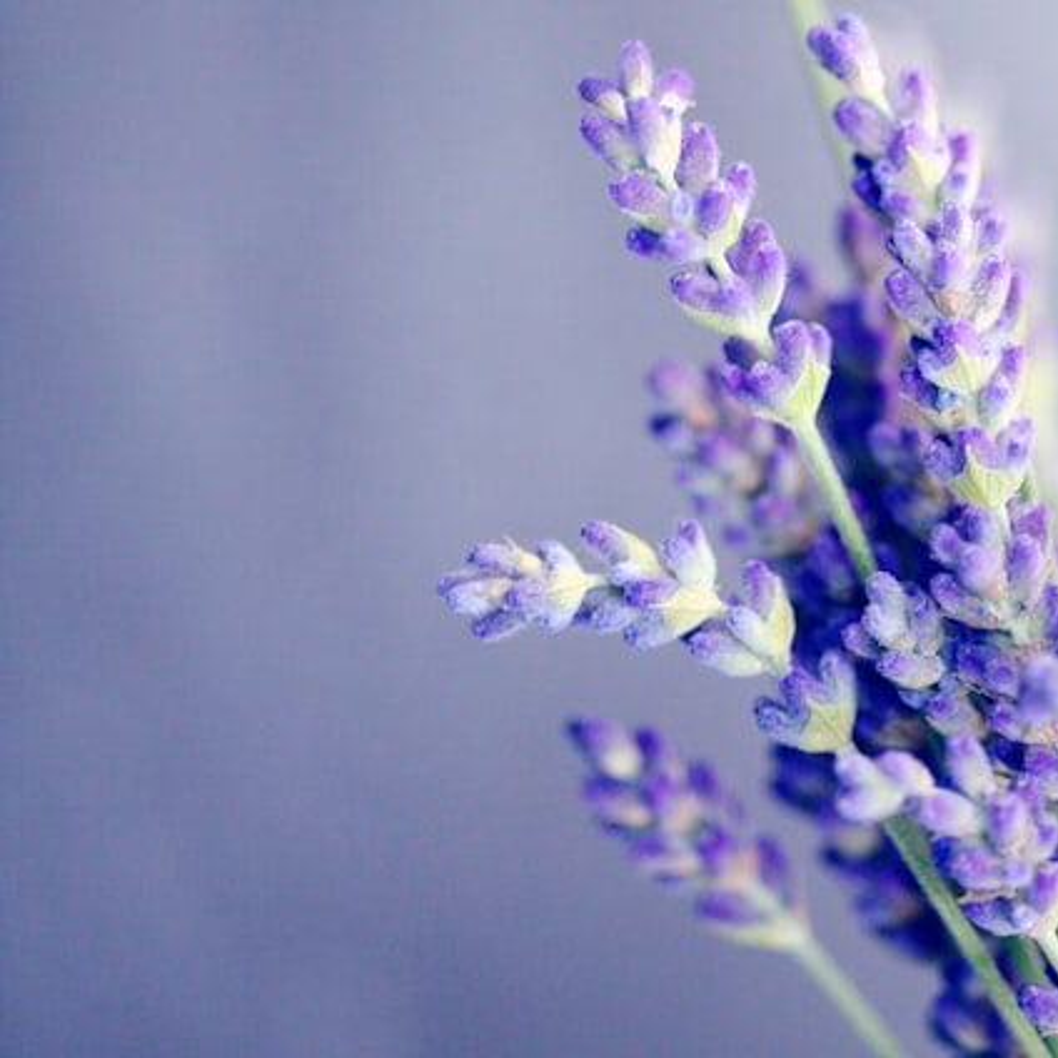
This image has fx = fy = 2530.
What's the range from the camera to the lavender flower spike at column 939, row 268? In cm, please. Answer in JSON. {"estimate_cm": 20.3}
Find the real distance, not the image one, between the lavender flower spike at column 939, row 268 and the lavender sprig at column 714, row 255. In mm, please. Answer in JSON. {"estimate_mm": 18}
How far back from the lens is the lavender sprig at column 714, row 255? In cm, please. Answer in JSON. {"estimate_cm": 20.5}
